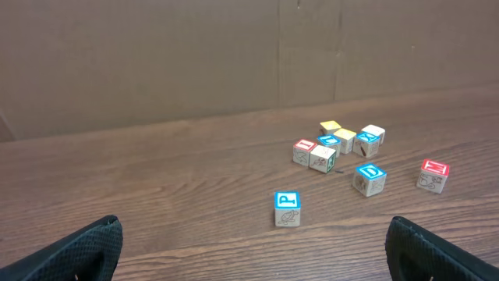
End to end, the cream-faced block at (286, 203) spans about 0.042 m.
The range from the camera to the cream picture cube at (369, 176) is 0.338 m.
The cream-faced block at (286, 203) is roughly 0.030 m across.
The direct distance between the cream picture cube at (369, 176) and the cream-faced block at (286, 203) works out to 0.124 m.
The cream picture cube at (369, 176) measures 0.046 m across.
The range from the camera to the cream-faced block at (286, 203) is 0.305 m.
